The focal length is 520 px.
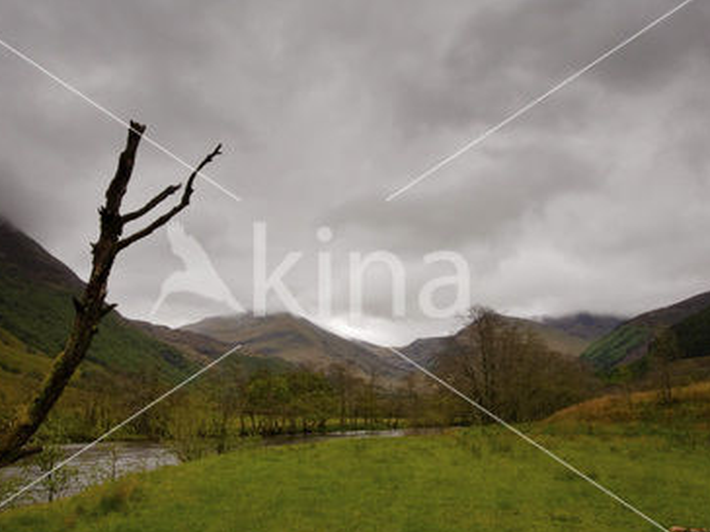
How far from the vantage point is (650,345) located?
6780 centimetres

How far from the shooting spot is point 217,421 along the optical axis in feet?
155

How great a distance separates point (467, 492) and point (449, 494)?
0.74m

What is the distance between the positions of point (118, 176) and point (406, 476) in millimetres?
17521

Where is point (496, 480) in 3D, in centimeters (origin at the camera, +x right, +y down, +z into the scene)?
(561, 885, 2157)

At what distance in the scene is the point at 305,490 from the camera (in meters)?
20.3

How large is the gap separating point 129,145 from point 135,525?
37.4 ft

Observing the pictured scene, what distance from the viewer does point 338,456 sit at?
98.7 ft

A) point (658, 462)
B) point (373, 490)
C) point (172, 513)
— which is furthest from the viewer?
point (658, 462)

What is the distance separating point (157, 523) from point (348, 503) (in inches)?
250

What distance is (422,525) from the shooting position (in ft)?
48.4

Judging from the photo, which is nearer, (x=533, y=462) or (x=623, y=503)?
(x=623, y=503)

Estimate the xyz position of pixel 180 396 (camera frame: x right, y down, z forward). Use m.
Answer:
(-22.12, 16.45, 62.38)

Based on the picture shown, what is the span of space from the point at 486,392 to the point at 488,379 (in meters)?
1.69

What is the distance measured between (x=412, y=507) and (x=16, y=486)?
14.5m

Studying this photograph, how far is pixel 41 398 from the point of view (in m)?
13.1

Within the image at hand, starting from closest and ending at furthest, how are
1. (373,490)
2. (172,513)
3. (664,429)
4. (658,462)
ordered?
(172,513)
(373,490)
(658,462)
(664,429)

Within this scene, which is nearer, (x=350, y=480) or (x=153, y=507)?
(x=153, y=507)

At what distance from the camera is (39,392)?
13.2m

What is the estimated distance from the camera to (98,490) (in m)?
20.5

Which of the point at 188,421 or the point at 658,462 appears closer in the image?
the point at 658,462

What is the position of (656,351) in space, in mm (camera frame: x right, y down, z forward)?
(34153, 10095, 62563)

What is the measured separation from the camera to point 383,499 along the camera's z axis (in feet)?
60.0
